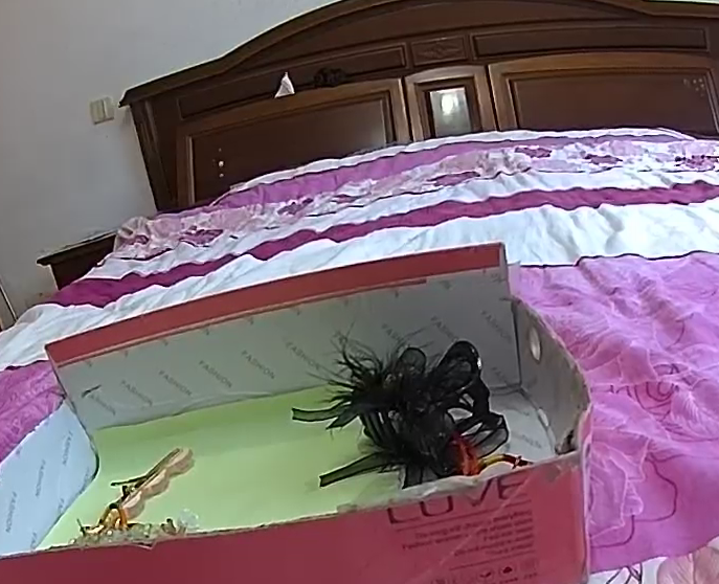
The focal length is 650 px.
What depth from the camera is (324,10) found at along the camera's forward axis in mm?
1920

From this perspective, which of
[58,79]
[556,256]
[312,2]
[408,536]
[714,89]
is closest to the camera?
[408,536]

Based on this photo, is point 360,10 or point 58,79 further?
point 58,79

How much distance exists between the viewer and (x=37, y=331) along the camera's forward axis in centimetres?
81.1

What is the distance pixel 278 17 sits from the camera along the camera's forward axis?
1974 mm

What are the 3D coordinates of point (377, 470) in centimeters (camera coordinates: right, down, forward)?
(0.8, 8.2, 28.9)

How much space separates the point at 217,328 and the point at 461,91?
1.702 m

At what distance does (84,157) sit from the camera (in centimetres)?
218.1

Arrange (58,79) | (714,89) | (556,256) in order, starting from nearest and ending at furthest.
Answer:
(556,256), (714,89), (58,79)

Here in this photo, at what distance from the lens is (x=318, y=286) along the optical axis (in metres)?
0.332

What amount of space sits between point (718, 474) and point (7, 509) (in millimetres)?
333

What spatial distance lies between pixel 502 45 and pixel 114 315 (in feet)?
5.049

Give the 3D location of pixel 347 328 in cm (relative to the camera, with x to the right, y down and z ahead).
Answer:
(-0.6, 1.9, 33.9)

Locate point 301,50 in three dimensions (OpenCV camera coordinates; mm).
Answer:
(-185, -787, 1967)

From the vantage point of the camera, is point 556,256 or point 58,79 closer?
point 556,256

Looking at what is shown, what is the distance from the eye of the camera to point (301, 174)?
1640mm

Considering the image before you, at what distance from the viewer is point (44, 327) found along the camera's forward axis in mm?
827

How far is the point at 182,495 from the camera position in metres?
0.310

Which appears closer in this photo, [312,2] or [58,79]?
[312,2]

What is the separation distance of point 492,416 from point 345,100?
1775 millimetres

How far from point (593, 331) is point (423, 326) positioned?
0.108 m

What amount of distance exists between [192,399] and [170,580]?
0.566 feet

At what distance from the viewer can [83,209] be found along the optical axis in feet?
7.352
